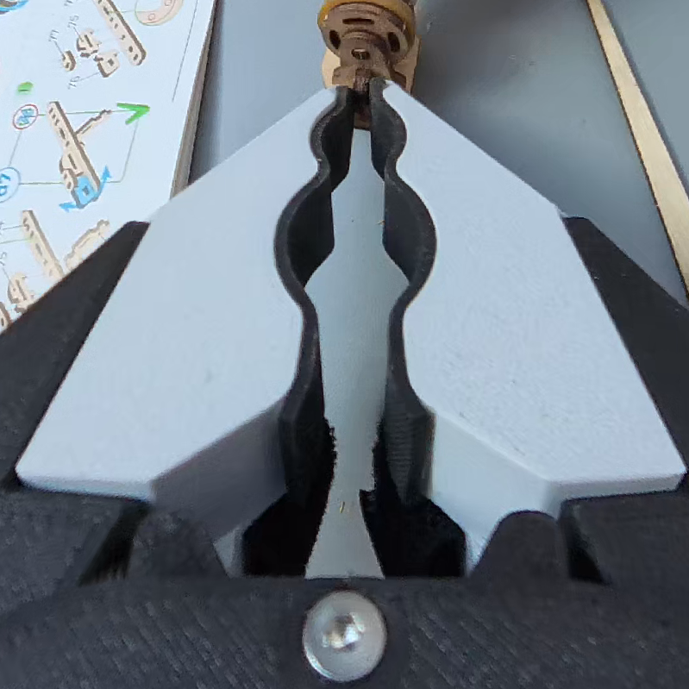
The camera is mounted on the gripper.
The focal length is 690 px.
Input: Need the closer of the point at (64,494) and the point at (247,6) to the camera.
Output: Depth-wise, of the point at (64,494) and the point at (247,6), the nearer is the point at (64,494).
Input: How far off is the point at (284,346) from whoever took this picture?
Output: The camera depth at the point at (284,346) is 3.2 inches.
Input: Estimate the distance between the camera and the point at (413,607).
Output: The camera is separated from the point at (413,607) by 2.3 inches.
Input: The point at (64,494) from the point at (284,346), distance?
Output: The 3D distance between the point at (64,494) and the point at (284,346) comes to 1.0 inches.
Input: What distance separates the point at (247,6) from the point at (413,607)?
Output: The vector from the point at (247,6) to the point at (413,607) has a length of 6.4 inches.
